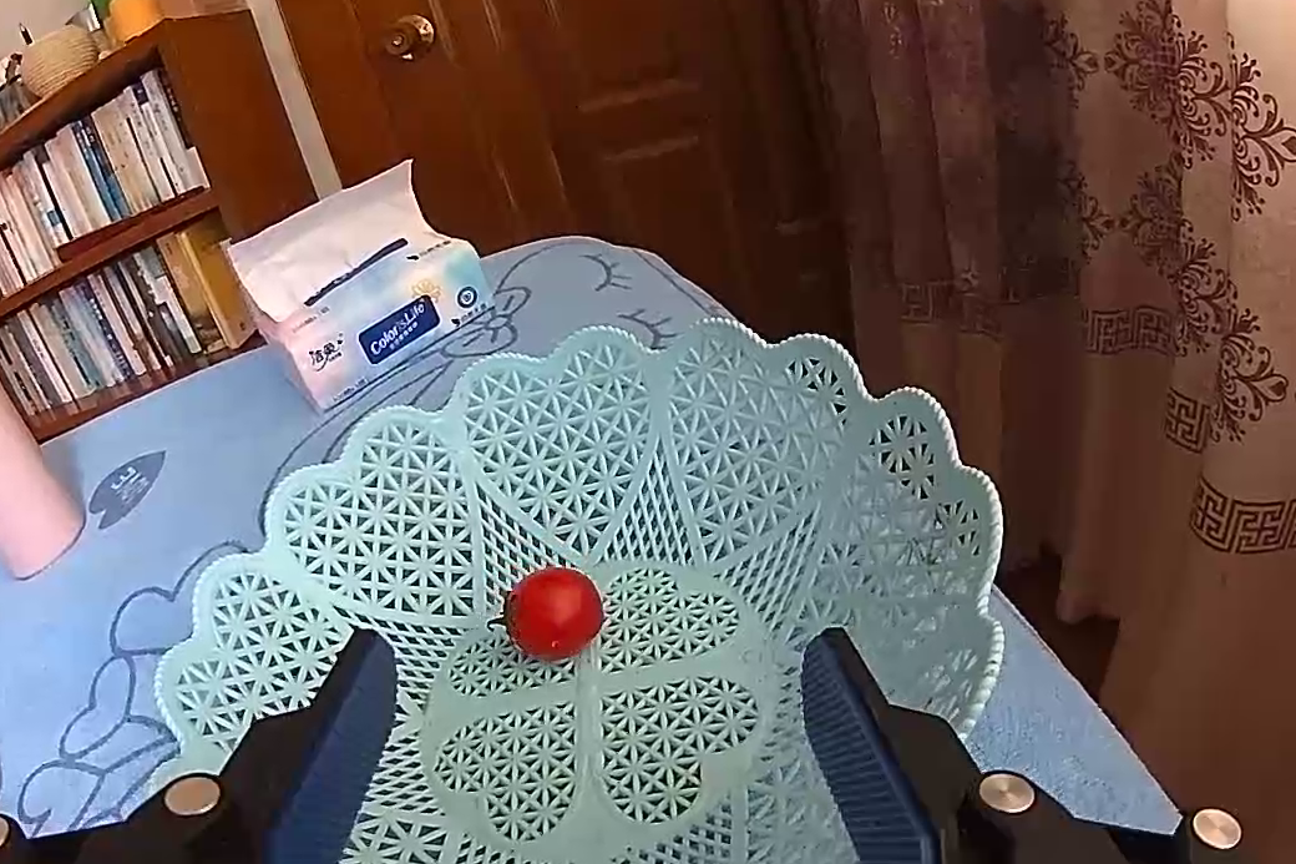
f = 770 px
To put the basket near (x=583, y=833) at the small red tomato-like fruit near (x=555, y=614), which way in the frame must it move? Pick up or down.
[1] down [2] up
2
Would the small red tomato-like fruit near (x=555, y=614) turn out narrow enough for fingers spreading to 1.2 centimetres?
[1] No [2] Yes
1
